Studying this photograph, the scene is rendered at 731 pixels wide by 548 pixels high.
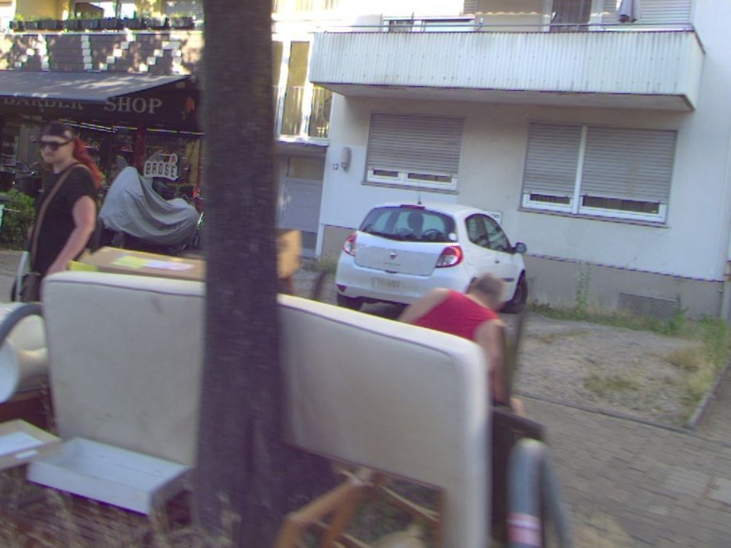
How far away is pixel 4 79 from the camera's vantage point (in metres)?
17.3

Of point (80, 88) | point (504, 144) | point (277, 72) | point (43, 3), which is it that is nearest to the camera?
point (277, 72)

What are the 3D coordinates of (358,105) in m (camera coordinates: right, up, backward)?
(-0.15, 3.29, -15.65)

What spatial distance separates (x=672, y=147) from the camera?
12896mm

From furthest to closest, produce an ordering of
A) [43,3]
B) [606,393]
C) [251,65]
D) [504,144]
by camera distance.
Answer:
[43,3], [504,144], [606,393], [251,65]

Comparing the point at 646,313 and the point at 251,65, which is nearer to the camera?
the point at 251,65

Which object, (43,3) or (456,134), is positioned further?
(43,3)

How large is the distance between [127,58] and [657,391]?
1338 cm

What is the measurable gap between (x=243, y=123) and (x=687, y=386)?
244 inches

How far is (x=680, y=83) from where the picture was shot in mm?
11440

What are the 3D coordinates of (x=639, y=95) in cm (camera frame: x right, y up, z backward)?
(412, 260, -1173)

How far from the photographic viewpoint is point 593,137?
13.5 m

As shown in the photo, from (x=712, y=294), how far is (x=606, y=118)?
3273 mm

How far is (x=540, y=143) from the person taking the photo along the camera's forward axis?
13.9 m

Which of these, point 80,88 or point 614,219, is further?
point 80,88

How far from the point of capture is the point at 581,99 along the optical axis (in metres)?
12.8

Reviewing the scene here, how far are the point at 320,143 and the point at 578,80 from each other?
5.92 metres

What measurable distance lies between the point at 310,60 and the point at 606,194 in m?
5.84

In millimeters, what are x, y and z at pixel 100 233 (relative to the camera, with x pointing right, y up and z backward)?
(-1652, 245, -4806)

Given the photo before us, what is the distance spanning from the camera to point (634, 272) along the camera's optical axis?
13.2 metres

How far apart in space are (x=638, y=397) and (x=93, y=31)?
581 inches

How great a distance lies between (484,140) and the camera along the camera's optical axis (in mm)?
14374

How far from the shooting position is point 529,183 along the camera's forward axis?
14.1 m
